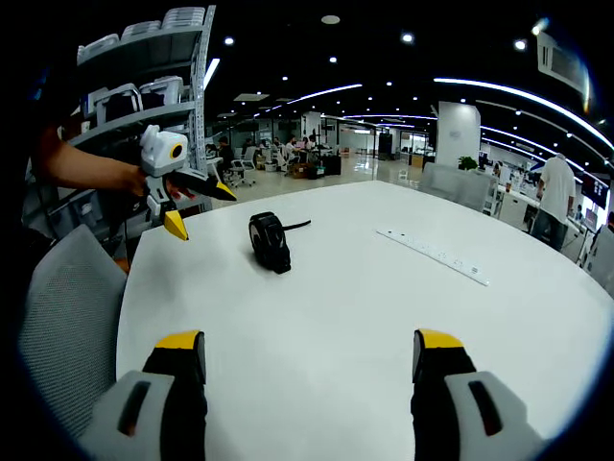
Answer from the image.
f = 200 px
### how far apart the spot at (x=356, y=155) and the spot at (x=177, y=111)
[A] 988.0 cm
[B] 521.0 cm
B

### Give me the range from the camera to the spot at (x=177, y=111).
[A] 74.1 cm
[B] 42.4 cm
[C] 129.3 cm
A

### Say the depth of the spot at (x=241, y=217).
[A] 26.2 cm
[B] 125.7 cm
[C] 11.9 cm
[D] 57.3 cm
D

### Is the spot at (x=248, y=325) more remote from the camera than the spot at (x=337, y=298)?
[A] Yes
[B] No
B

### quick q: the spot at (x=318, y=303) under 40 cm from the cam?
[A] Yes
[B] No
A

